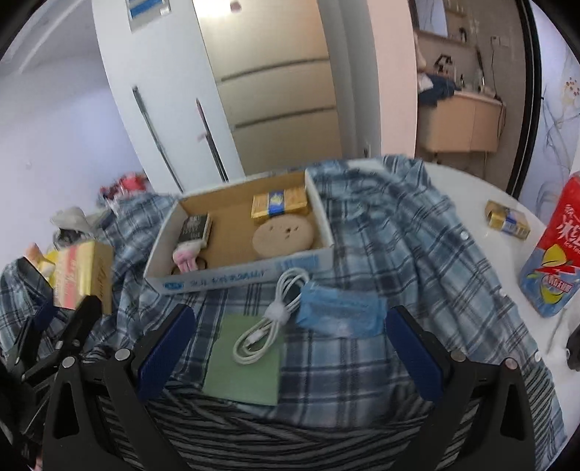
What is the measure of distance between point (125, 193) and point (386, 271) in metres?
2.916

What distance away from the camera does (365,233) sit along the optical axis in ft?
0.972

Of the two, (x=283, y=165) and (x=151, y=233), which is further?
(x=283, y=165)

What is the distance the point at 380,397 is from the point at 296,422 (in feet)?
0.246

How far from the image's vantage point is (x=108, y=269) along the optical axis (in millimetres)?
137

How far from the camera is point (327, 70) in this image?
820 millimetres

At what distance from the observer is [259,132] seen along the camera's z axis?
1.017m

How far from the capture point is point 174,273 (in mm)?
300

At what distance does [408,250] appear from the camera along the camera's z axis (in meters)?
0.246

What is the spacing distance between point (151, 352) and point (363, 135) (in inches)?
63.39

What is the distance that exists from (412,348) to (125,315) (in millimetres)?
329

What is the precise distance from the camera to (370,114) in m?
1.159

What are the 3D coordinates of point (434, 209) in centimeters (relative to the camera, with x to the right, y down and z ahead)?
(19.8, -3.7, 26.5)

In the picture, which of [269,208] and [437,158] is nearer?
[269,208]

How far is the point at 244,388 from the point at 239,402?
15 millimetres

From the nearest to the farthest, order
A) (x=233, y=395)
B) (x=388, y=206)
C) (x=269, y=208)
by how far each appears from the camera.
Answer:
1. (x=233, y=395)
2. (x=388, y=206)
3. (x=269, y=208)

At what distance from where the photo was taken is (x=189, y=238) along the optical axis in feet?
1.059

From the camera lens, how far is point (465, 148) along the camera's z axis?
1136 mm

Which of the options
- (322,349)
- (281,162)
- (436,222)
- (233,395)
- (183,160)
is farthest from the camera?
(183,160)

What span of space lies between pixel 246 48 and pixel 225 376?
110.3cm

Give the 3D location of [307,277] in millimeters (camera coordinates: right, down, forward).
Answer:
(20, 46, 246)

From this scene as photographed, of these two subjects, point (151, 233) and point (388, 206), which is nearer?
point (388, 206)

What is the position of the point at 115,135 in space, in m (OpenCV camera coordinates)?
(-2.541, -1.487, 2.362)
